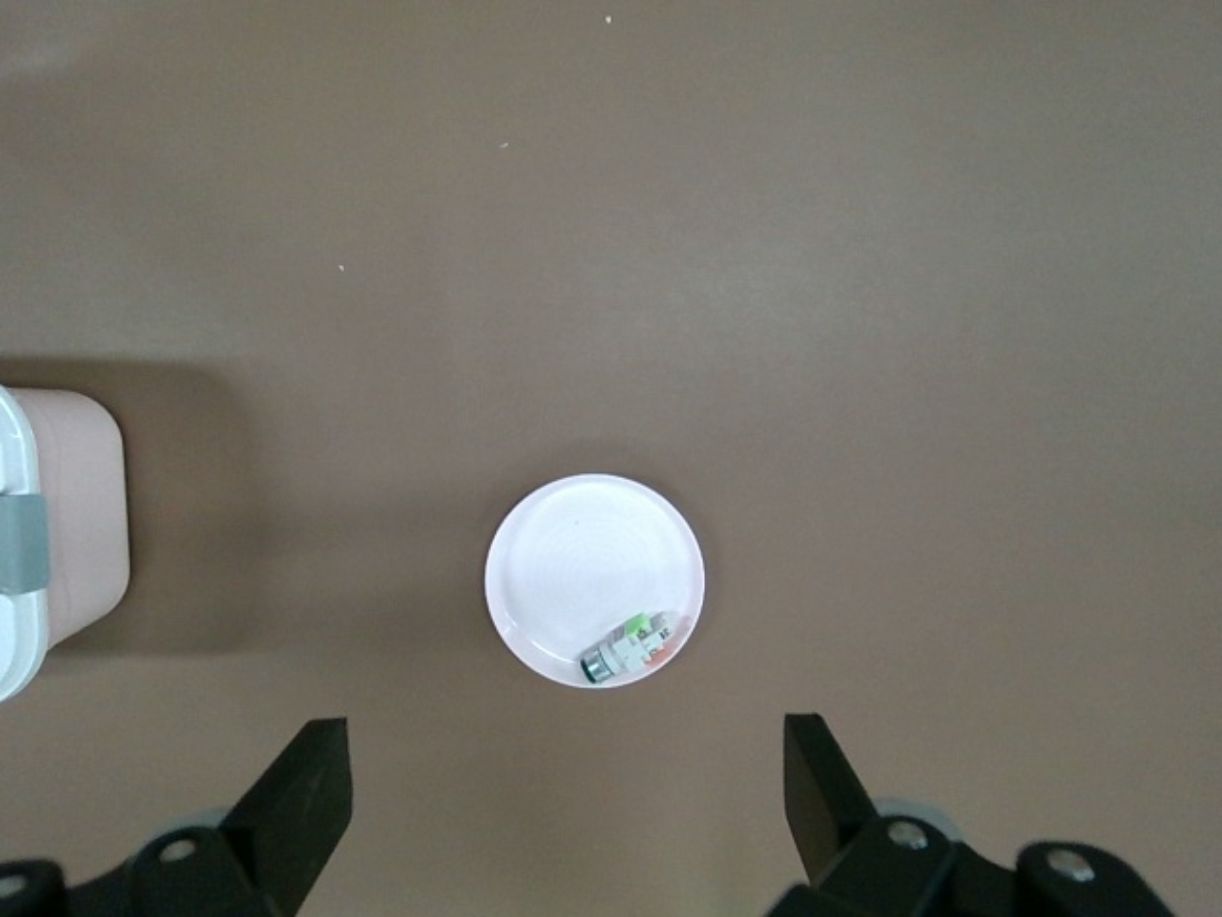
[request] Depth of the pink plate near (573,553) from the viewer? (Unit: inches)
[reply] About 24.9 in.
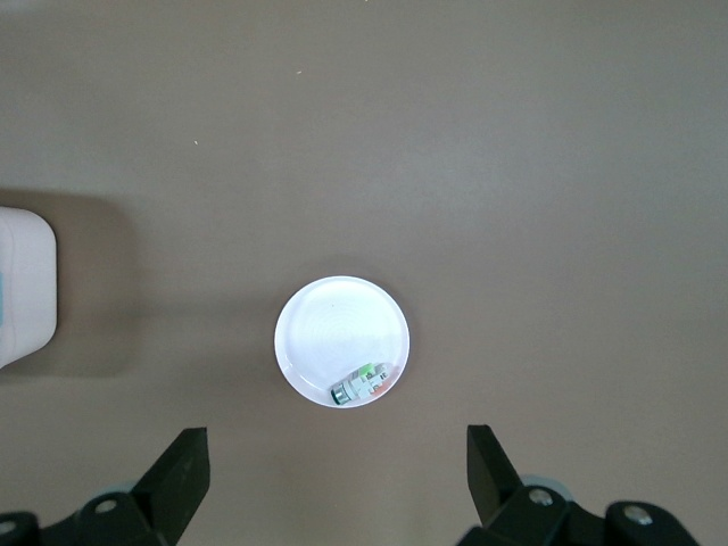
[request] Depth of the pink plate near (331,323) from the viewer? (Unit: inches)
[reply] About 24.1 in.
